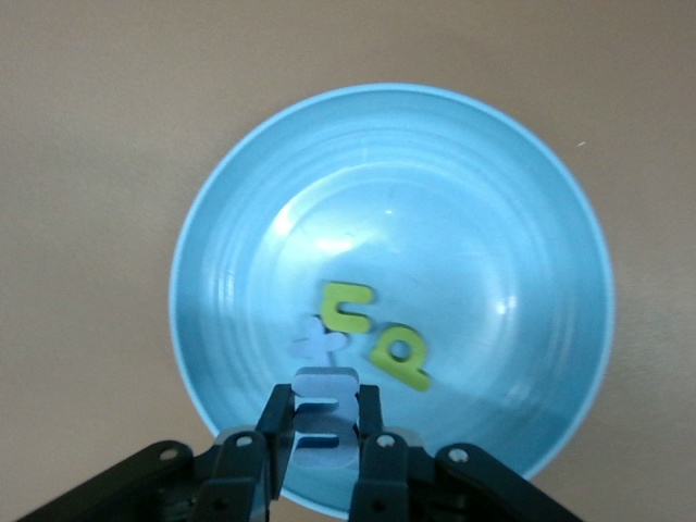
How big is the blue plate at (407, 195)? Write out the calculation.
Real size ≈ 19.5 cm
Edges: (179, 240), (613, 300)
Size in the image = √((613 − 179)² + (300 − 240)²) = 438 px
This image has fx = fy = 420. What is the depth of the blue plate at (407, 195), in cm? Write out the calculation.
Depth = focal length × real size ÷ size in the image = 420 × 19.5 ÷ 438 = 18.7 cm
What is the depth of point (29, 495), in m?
0.228
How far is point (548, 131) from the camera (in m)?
0.208
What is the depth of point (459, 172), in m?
0.201
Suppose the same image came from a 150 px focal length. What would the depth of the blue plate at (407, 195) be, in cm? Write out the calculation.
Depth = focal length × real size ÷ size in the image = 150 × 19.5 ÷ 438 = 6.7 cm
